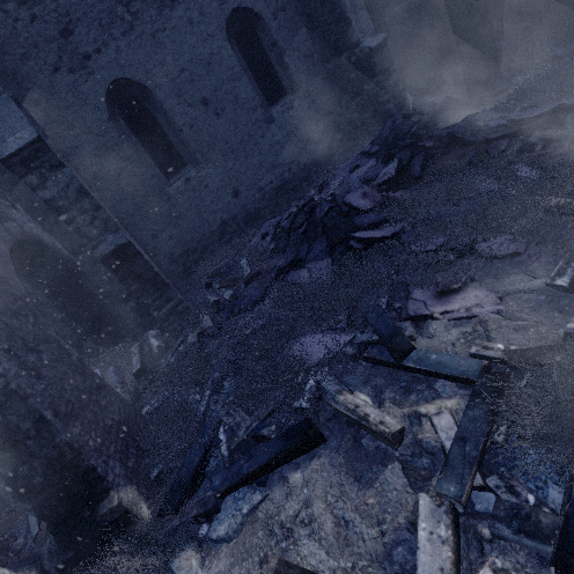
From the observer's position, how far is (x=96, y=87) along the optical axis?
696 centimetres

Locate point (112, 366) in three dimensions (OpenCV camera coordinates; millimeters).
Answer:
(-3262, 1492, 6803)

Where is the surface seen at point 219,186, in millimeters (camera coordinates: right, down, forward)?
(-1544, -2252, 8436)

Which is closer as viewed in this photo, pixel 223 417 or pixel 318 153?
pixel 223 417

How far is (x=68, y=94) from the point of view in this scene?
6.80 m

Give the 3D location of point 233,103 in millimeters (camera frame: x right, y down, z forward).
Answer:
(-1174, -3950, 8118)

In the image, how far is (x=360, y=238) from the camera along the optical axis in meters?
5.43

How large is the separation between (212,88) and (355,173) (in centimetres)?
349

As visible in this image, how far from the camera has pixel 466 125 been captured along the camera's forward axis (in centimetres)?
618

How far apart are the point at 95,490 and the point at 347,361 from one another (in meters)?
2.85

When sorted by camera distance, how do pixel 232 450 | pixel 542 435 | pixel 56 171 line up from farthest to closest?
pixel 56 171 > pixel 232 450 > pixel 542 435

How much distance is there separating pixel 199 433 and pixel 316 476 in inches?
64.4

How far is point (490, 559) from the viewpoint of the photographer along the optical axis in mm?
2260

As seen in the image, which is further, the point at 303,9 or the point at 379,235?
the point at 303,9

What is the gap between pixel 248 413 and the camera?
433 centimetres

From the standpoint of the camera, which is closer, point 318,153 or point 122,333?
point 122,333

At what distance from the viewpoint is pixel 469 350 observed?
3648 millimetres

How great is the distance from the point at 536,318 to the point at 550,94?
531 centimetres

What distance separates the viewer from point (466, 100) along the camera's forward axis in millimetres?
7614

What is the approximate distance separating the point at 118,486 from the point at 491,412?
11.7 ft

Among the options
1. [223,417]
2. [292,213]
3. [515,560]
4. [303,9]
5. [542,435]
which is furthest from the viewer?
[303,9]

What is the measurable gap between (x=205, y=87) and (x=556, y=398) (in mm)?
7989

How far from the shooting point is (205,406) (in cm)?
472
